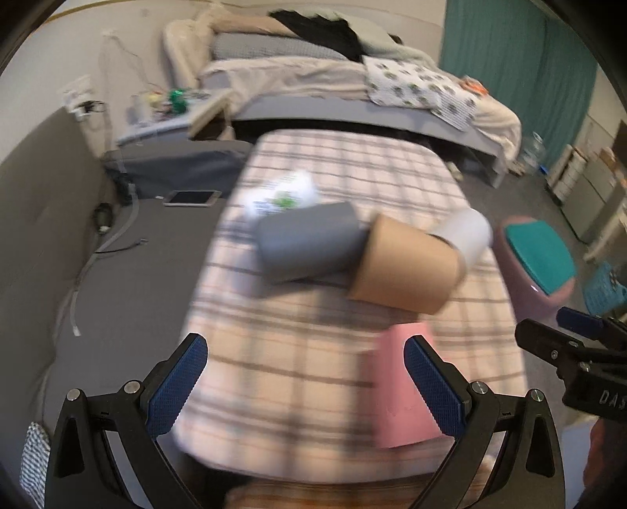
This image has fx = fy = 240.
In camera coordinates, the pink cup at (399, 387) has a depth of 14.9 centimetres.
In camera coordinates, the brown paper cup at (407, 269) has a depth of 18.3 centimetres.
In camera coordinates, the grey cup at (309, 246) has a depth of 20.9 centimetres.
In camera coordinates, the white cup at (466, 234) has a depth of 21.0 centimetres.
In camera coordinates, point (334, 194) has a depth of 34.2 centimetres.
